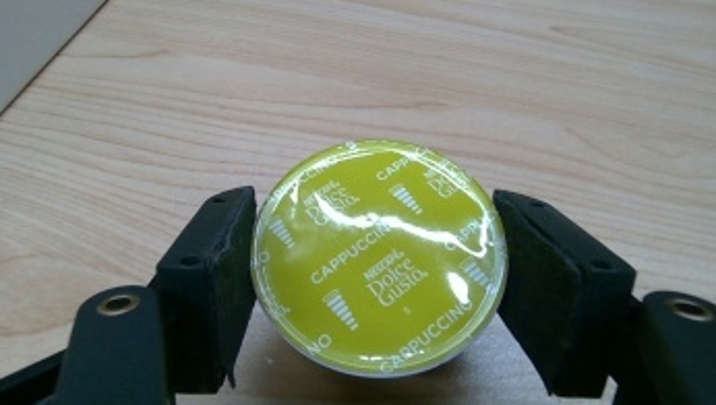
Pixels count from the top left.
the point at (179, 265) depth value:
3 inches.
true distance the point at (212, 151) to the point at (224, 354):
4 inches.
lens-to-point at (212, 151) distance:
6 inches.
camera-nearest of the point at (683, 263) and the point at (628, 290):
The point at (628, 290).
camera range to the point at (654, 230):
6 inches.
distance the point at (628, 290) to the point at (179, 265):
3 inches.
